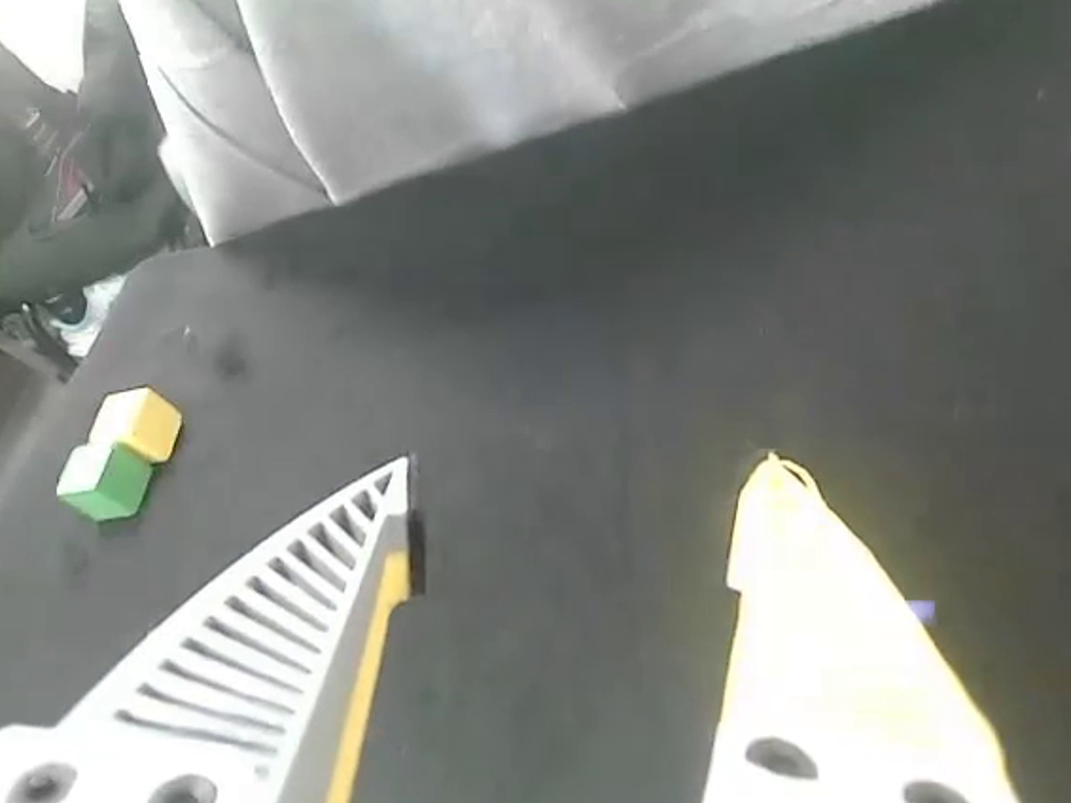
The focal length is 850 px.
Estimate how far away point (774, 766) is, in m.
0.075
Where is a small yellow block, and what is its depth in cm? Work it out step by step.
Pixel: (137, 419)
Edges: (101, 409), (177, 433)
Span in the image = sqrt((177 - 101)**2 + (433 - 409)**2) = 80 px
Real span ~ 4.5 cm
Distance from the camera = focal length * real span / span in the image = 850 * 4.5 / 80 = 47.8 cm
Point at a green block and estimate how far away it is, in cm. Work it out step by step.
Pixel: (105, 480)
Edges: (67, 462), (143, 500)
Span in the image = sqrt((143 - 67)**2 + (500 - 462)**2) = 85 px
Real span ~ 4.8 cm
Distance from the camera = focal length * real span / span in the image = 850 * 4.8 / 85 = 48.0 cm
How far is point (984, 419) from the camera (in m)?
0.286
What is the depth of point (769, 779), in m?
0.072
